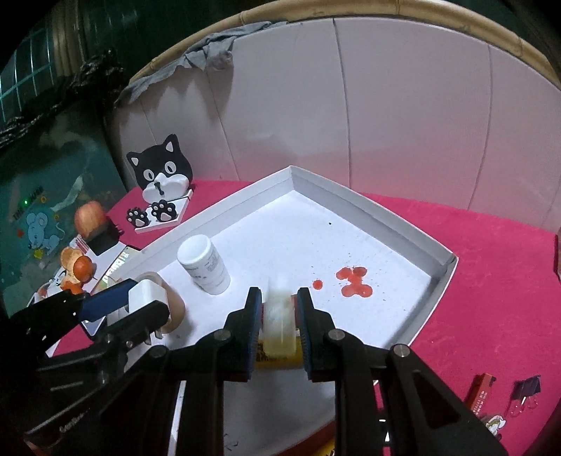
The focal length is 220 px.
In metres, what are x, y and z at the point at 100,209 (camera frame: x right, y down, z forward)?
(-0.382, -0.059, 0.349)

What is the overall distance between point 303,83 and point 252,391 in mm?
327

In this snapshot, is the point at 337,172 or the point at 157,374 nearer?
the point at 157,374

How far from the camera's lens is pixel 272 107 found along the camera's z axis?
25.8 cm

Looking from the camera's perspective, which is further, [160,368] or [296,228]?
[296,228]

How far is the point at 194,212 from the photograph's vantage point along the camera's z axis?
33.7 cm

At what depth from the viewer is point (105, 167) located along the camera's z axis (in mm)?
404

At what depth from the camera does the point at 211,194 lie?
364mm

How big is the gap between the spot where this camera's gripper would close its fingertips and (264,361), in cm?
6.1

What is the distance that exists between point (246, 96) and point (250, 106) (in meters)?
0.015

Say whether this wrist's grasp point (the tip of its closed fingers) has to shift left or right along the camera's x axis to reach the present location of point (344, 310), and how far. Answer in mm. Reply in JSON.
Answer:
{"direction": "right", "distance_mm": 58}

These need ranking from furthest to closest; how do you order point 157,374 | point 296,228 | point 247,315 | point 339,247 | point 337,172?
1. point 337,172
2. point 296,228
3. point 339,247
4. point 247,315
5. point 157,374

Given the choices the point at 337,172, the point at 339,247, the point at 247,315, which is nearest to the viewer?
the point at 247,315

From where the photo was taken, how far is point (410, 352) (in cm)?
6.2

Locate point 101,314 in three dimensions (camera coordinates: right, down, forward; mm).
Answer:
(-129, 57, 111)

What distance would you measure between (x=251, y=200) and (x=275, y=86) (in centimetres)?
16.2

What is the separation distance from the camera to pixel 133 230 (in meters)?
0.337

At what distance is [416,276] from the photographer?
0.595 feet

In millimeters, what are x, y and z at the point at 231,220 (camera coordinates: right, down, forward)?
(-62, -21, 289)

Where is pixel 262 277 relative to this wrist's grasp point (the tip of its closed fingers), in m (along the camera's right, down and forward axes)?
(-0.017, 0.006, 0.092)

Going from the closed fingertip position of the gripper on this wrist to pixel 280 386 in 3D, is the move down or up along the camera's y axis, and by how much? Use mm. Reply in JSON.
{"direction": "down", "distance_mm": 81}

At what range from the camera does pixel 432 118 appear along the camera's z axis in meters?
0.177

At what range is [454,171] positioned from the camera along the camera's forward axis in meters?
0.204

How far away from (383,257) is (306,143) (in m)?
0.181

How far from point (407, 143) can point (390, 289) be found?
0.179m

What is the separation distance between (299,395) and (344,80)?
0.318 metres

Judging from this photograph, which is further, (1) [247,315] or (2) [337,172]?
(2) [337,172]
